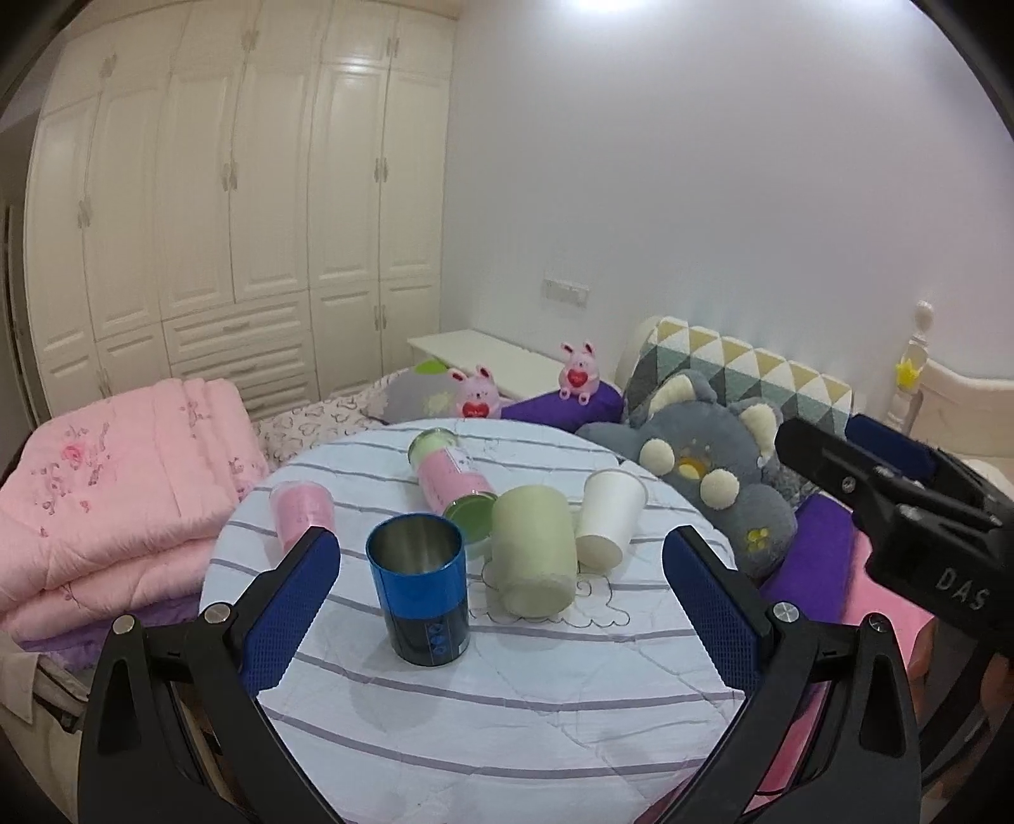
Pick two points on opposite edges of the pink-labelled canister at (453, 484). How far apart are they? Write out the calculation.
True span: about 6.2 cm
Endpoints: (427, 504), (476, 469)
Span in the image = sqrt((476 - 427)^2 + (504 - 469)^2) = 60 px
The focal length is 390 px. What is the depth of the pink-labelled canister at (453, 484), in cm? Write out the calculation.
Distance from the camera = focal length * true span / span in the image = 390 * 6.2 / 60 = 40.3 cm
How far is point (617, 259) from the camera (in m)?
1.304
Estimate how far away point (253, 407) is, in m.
1.749
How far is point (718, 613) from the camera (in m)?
0.072
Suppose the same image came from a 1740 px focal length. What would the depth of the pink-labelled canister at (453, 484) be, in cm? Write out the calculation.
Distance from the camera = focal length * true span / span in the image = 1740 * 6.2 / 60 = 179.8 cm
